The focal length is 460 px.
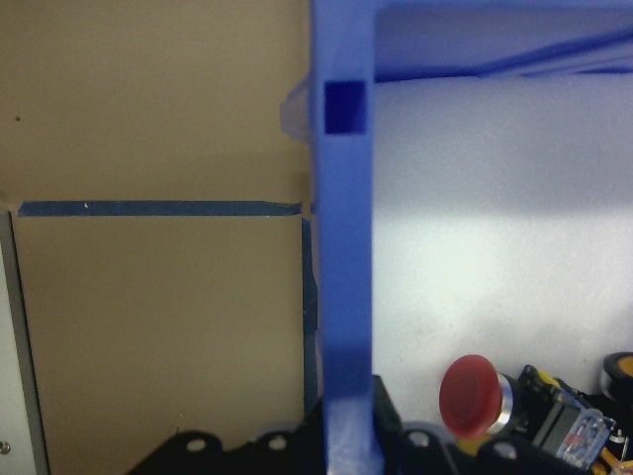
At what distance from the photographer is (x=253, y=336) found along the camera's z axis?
1.025ft

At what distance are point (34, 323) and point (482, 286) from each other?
0.290 m

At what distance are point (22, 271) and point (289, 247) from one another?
0.177m

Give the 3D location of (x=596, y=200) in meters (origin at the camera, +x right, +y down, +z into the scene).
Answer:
(0.152, -0.020, 0.252)

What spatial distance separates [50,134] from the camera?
28.4 cm

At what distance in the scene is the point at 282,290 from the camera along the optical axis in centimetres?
30.6

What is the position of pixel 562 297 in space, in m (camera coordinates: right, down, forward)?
(0.139, 0.035, 0.263)

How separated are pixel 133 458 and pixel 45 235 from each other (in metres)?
0.171

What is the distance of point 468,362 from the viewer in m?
0.255

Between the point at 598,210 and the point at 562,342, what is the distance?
0.261 feet

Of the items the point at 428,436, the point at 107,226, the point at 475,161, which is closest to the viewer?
the point at 428,436

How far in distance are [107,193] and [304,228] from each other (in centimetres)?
12.8

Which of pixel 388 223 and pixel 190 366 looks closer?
pixel 388 223

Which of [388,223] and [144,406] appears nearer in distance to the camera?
[388,223]

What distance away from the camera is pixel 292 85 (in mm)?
284

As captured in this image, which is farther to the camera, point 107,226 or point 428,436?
point 107,226

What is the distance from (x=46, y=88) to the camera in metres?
0.279

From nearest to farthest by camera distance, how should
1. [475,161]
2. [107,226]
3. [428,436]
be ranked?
[428,436] → [475,161] → [107,226]

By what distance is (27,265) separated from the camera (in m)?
0.300

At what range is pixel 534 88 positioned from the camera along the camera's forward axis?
0.774 feet

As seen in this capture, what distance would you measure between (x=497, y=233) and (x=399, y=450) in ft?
0.552

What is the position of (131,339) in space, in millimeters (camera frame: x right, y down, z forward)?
(-129, 70, 312)

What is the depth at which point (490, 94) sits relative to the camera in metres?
0.234
